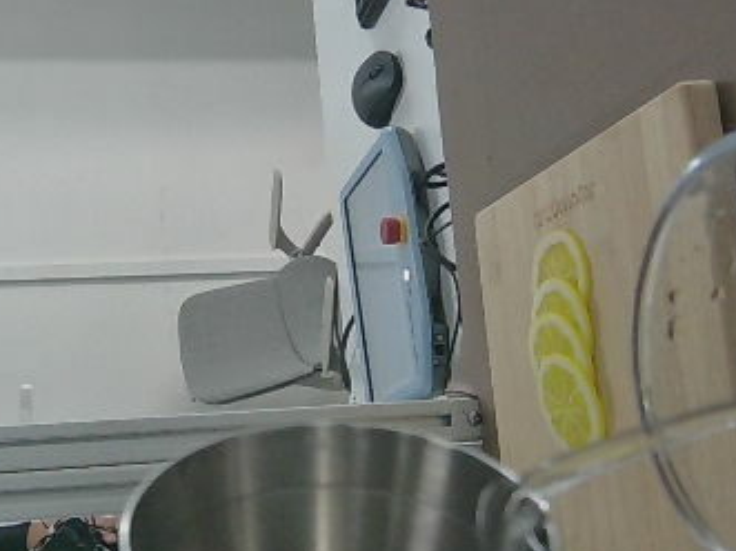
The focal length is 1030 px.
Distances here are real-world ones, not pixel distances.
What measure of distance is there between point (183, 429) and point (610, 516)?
27.2 cm

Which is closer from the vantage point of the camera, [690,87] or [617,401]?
[690,87]

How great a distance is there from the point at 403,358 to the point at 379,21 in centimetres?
41.2

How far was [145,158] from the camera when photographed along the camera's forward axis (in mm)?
2668

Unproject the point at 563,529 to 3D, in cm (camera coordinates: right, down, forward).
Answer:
(10.8, 14.2, 58.9)

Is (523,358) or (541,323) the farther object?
(523,358)

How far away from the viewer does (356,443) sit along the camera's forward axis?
0.649 feet

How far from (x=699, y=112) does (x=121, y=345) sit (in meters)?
2.25

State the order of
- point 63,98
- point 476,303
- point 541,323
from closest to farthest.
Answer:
point 541,323 < point 476,303 < point 63,98

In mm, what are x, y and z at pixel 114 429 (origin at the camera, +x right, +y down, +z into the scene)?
(-163, 100, 651)

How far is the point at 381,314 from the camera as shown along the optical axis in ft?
3.88

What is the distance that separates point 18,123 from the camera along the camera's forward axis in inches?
102.54

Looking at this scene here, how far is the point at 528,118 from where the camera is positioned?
2.143ft

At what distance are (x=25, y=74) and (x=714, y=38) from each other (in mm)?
2428

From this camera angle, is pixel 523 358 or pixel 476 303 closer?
pixel 523 358

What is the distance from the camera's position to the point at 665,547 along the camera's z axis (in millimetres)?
495

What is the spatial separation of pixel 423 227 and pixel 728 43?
24.00 inches

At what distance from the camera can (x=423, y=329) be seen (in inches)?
41.61

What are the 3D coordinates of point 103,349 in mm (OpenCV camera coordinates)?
(-667, 188, 2556)

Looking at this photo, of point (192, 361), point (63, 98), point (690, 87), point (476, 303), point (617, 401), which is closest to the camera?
point (690, 87)

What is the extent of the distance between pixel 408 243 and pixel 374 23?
32.1 centimetres

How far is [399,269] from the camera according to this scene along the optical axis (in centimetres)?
111.8

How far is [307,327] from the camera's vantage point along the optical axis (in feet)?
7.34
